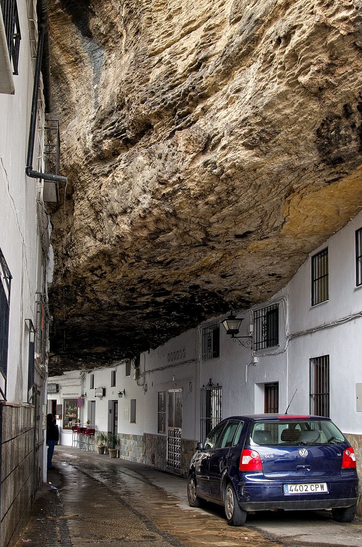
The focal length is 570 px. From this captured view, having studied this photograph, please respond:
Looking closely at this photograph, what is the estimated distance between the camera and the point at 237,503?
23.3ft

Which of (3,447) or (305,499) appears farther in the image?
(305,499)

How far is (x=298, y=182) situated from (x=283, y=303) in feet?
13.4

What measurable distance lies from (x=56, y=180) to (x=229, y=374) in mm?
7303

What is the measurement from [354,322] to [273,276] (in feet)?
9.19

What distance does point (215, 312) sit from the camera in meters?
13.6

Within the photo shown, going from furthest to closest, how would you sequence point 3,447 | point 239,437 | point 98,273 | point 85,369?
point 85,369 → point 98,273 → point 239,437 → point 3,447

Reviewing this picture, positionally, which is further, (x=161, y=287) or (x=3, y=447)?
(x=161, y=287)

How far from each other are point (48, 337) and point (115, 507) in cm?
648

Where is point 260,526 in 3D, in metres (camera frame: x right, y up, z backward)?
(1.01, -3.21, -7.22)

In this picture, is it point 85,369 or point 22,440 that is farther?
point 85,369

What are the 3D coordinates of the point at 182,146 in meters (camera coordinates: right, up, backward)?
(0.02, 1.65, -7.43)

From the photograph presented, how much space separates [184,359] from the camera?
1633 cm

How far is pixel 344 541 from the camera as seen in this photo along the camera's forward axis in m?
6.21

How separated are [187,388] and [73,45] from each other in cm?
955

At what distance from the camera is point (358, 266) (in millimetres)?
8000

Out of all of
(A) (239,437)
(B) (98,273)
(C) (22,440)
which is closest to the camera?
(C) (22,440)

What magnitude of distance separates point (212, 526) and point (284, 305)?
4620mm

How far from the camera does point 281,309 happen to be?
1099 cm

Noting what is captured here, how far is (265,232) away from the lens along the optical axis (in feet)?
28.4

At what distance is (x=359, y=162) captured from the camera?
676cm

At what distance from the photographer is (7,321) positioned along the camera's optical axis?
4828mm

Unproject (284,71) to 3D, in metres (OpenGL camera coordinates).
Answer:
(1.07, 2.09, -5.91)
